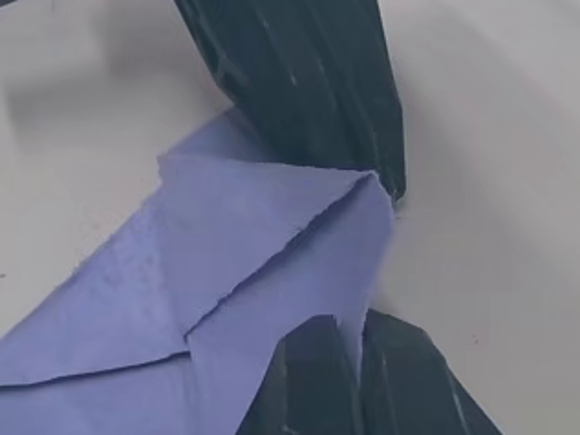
Q: What's the camera's distance to the point at [207, 200]?
[A] 0.271 m
[B] 1.073 m
[C] 0.136 m
[D] 0.540 m
A: [C]
Q: Looking at this photo, what's the depth of the point at [533, 13]?
[A] 0.119 m
[B] 0.216 m
[C] 0.391 m
[D] 0.066 m
A: [B]
Q: For this image, determine the depth of the point at [317, 324].
[A] 0.028 m
[B] 0.060 m
[C] 0.089 m
[D] 0.041 m
A: [C]
Q: Tell me which of the point at [379, 364] and the point at [452, 176] sits nearer to the lens.
[A] the point at [379, 364]
[B] the point at [452, 176]
A: [A]
